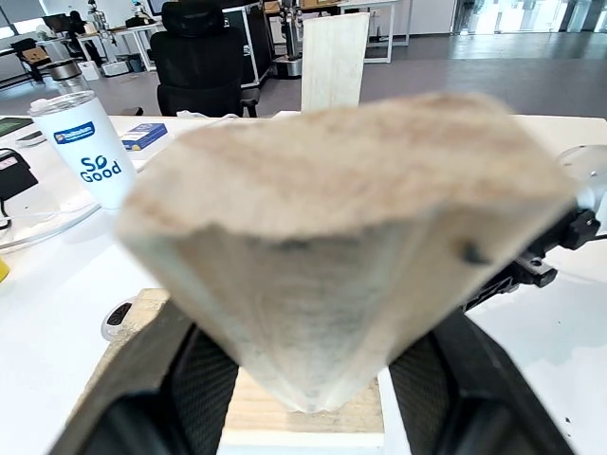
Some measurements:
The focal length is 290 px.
Quick check: how far is the spot at pixel 77,230 from the spot at pixel 419,350 (cm)?
Best guess: 49.8 cm.
Which lies at a shorter distance from the camera: the spot at pixel 382,360 or the spot at pixel 35,301?
I'd say the spot at pixel 382,360.
depth from camera for the spot at pixel 419,350
Use cm.
Looks like 6.5 cm.
Give me the depth of the spot at pixel 77,230. Use cm.
It's roughly 41.0 cm from the lens.
Need the closer of the spot at pixel 46,117 and the spot at pixel 326,364 to the camera.
The spot at pixel 326,364 is nearer the lens.
Work out how far the spot at pixel 227,377 is from the camera's viewpoint. Use cm.
Maybe 7.5 cm.
